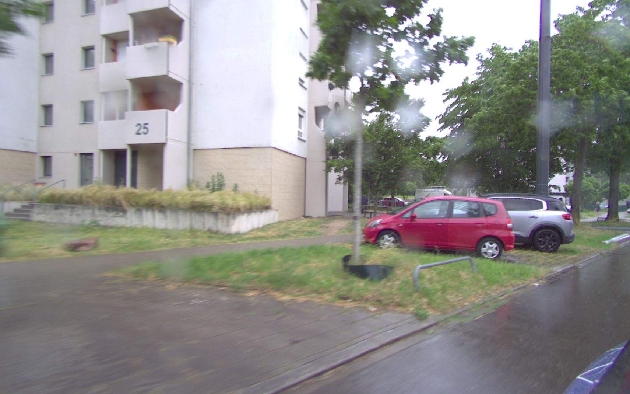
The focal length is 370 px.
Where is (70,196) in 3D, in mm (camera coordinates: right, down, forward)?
(-9264, -26, 13394)

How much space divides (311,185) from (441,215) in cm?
1018

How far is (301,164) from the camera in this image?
18.8 m

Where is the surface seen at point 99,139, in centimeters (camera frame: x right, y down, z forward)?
(-1025, -261, 1682)

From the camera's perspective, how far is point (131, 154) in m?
16.2

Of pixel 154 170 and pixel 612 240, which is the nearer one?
pixel 612 240

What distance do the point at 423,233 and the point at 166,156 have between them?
10.4m

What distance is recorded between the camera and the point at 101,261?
681 centimetres

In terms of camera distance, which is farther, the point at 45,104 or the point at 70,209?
the point at 45,104

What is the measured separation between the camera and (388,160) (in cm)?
1813

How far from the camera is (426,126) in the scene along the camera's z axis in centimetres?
1768

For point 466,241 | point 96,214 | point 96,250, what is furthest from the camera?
point 96,214

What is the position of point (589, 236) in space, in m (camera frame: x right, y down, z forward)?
(10.14, 1.40, 14.14)

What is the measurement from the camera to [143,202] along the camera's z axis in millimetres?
12489

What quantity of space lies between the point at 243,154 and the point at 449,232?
9255 millimetres

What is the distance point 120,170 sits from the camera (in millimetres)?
17608

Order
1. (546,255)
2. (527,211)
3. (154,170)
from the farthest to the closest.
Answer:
(154,170), (527,211), (546,255)

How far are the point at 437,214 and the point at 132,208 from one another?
9944 mm

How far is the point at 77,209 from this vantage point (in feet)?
43.2

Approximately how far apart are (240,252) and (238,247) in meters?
1.44

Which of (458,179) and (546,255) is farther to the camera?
(458,179)

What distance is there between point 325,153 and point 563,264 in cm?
1210

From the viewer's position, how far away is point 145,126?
47.9ft
